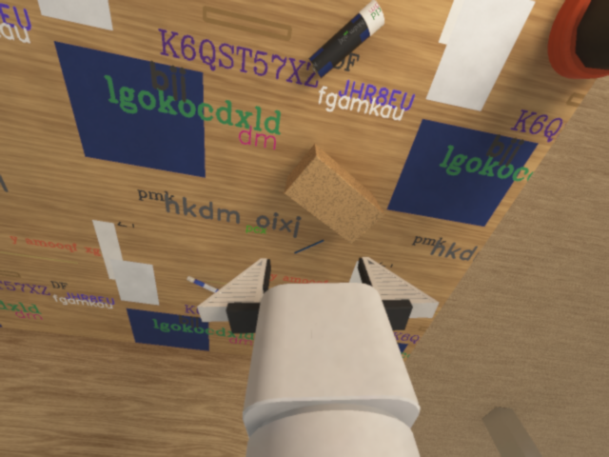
- How far is the pen @ column 202, row 284 beyond the box @ column 332, row 195 as seen from the camera?
- 5 inches
- In terms of depth, which comes first from the camera: the surface at column 228, row 345 or the battery @ column 347, row 39?
- The battery @ column 347, row 39
- Estimate depth: the surface at column 475, row 386.
- 73 inches
- How far back from the lens is the surface at column 90, row 261?
- 15 inches
- Distance of the surface at column 580, row 283 from the lens?
- 52 inches
- I wonder if the surface at column 1, row 358 is further away from the camera than the surface at column 508, row 319.
- No
- is the surface at column 112, row 129 closer than 7 inches to the camera
- No
- Find the real distance, not the image one, between the pen @ column 202, row 284 and the box @ column 332, row 195.
- 10 inches
